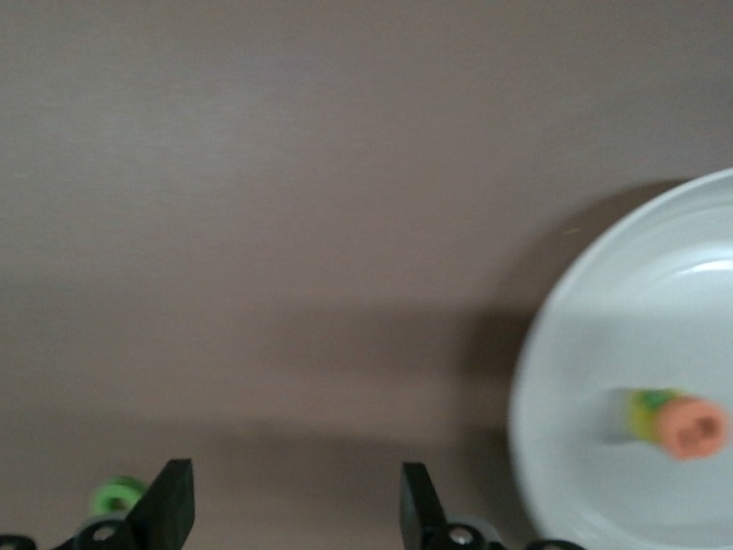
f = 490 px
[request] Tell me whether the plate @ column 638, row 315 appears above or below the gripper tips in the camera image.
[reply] above
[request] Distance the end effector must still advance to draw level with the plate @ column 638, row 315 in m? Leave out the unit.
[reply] 0.05
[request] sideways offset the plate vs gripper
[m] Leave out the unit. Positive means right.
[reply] +0.15
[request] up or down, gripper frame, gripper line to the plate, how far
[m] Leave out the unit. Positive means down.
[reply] -0.05
